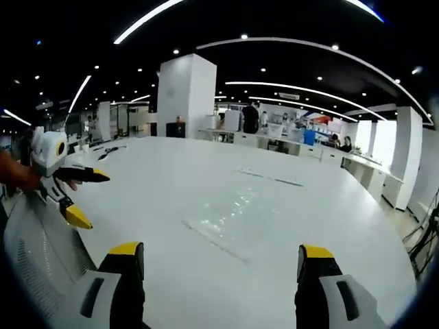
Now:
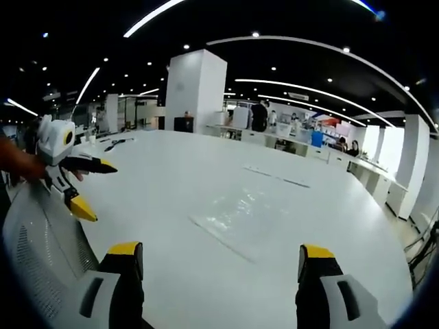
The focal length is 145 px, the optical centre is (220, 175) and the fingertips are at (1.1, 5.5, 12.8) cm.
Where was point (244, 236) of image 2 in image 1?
[238, 238]
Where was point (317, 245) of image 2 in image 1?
[316, 245]
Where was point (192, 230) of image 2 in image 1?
[186, 234]
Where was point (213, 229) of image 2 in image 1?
[206, 232]
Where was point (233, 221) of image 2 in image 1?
[226, 223]
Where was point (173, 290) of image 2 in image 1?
[171, 292]
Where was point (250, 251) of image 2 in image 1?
[244, 252]
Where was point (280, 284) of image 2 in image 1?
[276, 284]
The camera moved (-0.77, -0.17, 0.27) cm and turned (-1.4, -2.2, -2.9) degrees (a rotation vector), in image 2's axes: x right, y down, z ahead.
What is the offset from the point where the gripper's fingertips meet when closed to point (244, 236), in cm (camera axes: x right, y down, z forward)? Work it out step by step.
Match in image 1: (238, 238)
Lens distortion: small
Without the rotation = (238, 238) rotated by (1.4, 2.2, 2.9) degrees = (240, 235)
Parallax in x = 240 - 244 = -4 px, too small to triangulate
Estimated depth: about 25.9 cm
Right of the camera: about 4.6 cm
Down from the camera: about 11.9 cm
Offset = (right, down, depth) - fingertips = (4.6, 11.9, 25.9) - (1.1, 5.5, 12.8) = (3.5, 6.4, 13.1) cm
Between the fingers? no
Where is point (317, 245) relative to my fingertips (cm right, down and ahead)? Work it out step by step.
Match in image 1: (316, 245)
Lens distortion: too large to triangulate
Estimated depth: about 22.9 cm
Right of the camera: about 20.7 cm
Down from the camera: about 15.0 cm
Offset = (right, down, depth) - fingertips = (20.7, 15.0, 22.9) - (1.1, 5.5, 12.8) = (19.6, 9.5, 10.1) cm
Between the fingers? no
